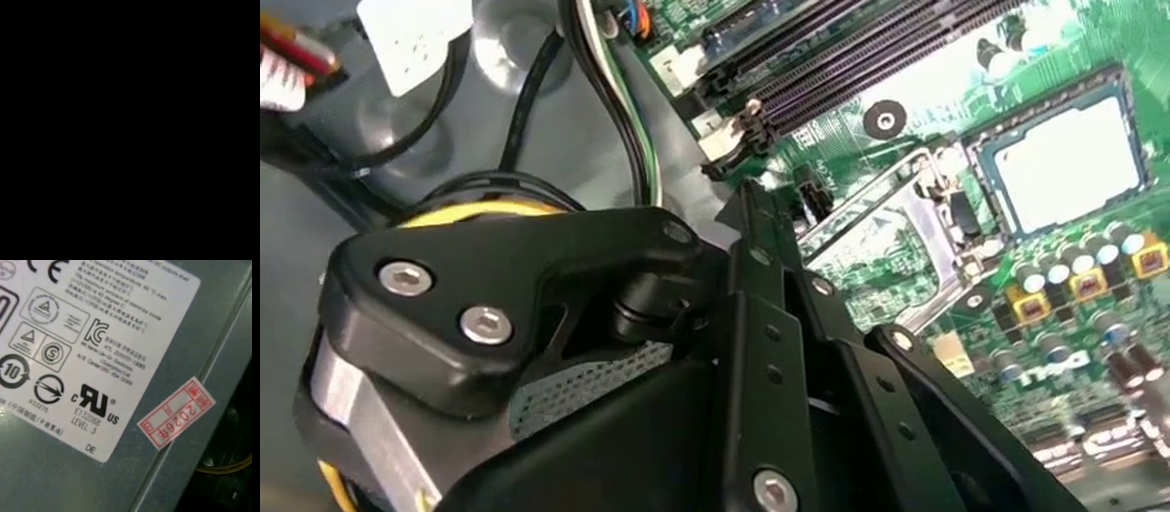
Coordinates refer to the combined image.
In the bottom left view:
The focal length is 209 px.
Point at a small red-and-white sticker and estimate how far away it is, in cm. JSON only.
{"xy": [176, 412], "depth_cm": 4.1}
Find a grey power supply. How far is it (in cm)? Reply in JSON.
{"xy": [17, 470], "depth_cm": 4.0}
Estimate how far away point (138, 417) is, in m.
0.04
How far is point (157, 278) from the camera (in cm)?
4.3
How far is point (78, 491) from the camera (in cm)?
4.0
